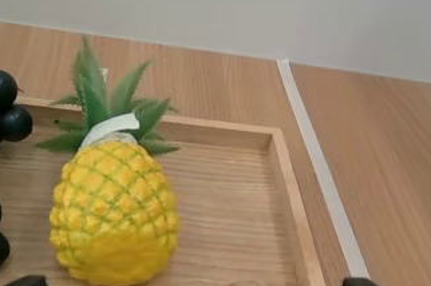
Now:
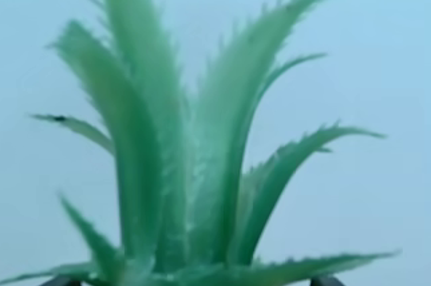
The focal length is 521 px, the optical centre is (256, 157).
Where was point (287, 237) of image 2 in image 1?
out of view
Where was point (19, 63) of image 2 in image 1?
out of view
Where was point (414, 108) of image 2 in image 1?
out of view
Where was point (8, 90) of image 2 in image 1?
out of view
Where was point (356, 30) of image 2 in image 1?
out of view
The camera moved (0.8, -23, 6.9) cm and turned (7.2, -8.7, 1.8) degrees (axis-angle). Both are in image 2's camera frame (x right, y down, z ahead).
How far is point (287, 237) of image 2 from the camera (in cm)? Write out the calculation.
In image 1: out of view, so can't triangulate
Depth ≈ 35.3 cm
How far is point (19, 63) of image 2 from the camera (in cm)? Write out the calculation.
In image 1: out of view, so can't triangulate
Depth ≈ 27.7 cm
